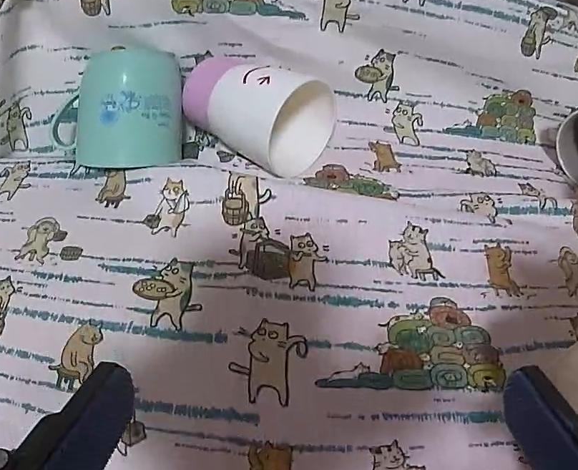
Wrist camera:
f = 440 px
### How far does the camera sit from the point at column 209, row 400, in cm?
21 centimeters

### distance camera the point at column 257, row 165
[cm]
33 centimeters

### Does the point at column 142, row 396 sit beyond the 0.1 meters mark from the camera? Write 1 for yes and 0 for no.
1

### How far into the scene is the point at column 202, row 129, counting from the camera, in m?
0.35 meters

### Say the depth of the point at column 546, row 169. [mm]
384 millimeters

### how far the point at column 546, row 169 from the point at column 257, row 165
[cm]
29 centimeters

